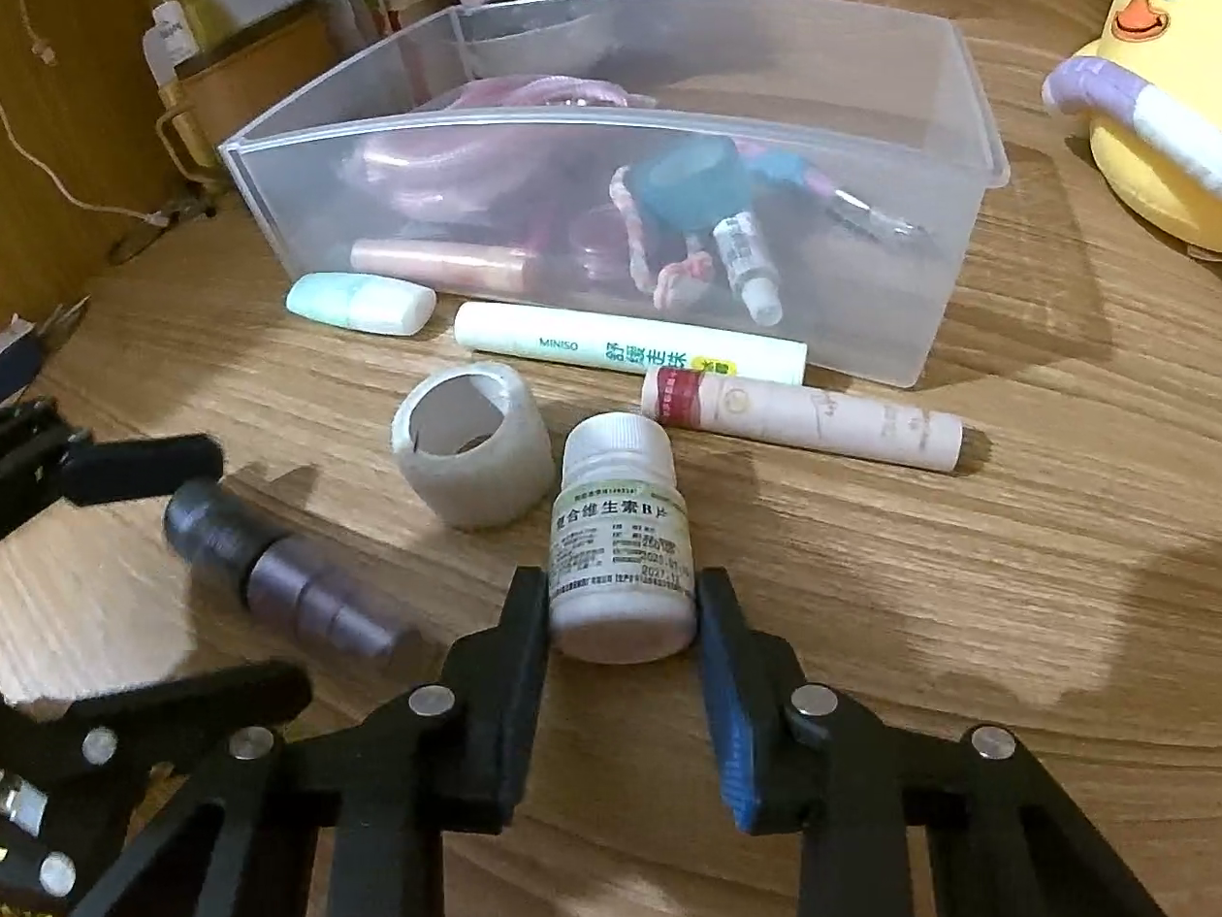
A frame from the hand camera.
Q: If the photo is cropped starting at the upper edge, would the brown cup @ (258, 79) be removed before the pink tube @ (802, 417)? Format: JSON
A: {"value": "yes"}
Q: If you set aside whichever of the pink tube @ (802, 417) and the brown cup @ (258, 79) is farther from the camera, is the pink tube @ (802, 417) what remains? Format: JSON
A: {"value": "yes"}
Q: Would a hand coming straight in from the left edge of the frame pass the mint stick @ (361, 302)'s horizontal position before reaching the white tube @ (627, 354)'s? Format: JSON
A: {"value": "yes"}
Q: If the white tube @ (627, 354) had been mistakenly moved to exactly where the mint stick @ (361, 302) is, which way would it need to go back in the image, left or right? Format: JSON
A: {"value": "right"}
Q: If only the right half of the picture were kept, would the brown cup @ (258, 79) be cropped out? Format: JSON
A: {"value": "yes"}
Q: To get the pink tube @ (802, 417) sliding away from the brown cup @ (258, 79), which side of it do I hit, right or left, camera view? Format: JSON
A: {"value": "left"}
